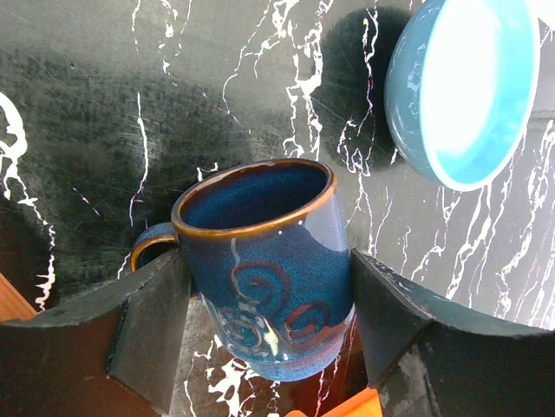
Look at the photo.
how far past point (368,349) is point (257,127), depth-wise
[inches]

Point (257,127) is farther by 1.8 inches.

how far past point (140,368) is point (412,207), depth-wise
[inches]

Point (412,207) is farther by 6.2 inches.

the camera and point (389,206) less than 20 inches apart?

Yes

Camera-to-point (500,217) range, in inches?

Its depth is about 13.0 inches.

How far from the camera would you say point (179,213) is, in inches?

Close to 4.9 inches.

Measure point (500,217) to point (368,349), straight line. [inches]

Somewhere around 11.1 inches.

how far point (412,207) from point (257,127)
[inches]

5.6 inches

